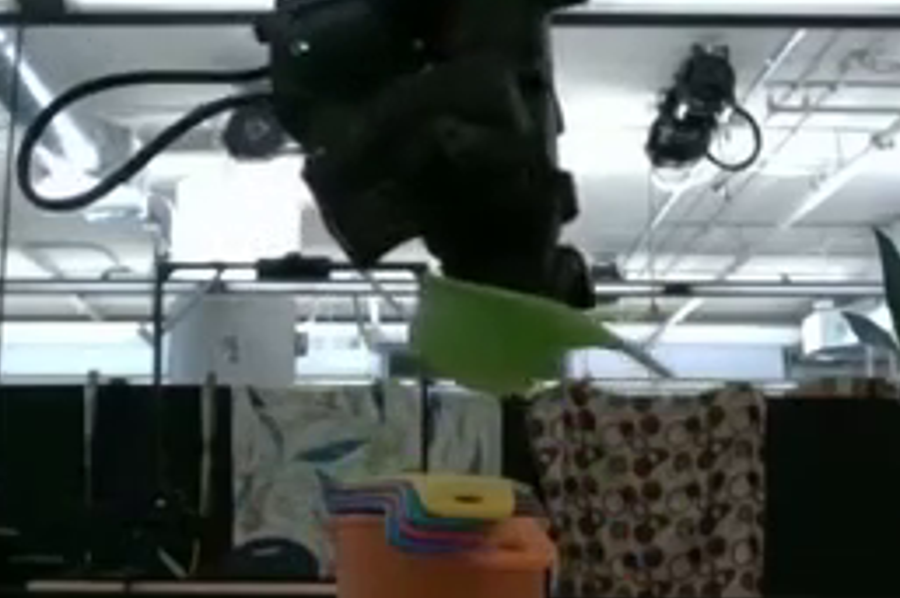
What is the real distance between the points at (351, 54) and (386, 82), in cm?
11.1
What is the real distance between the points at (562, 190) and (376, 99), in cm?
11.3
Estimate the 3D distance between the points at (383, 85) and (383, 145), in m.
0.022
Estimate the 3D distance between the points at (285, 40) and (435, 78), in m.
0.146
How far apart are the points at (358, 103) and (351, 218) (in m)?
0.067
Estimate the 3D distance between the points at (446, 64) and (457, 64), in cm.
0.4
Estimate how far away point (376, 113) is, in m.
0.426
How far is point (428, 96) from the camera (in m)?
0.420
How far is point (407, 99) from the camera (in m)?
0.423
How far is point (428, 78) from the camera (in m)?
0.423
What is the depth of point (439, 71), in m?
0.423
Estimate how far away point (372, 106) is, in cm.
42.9
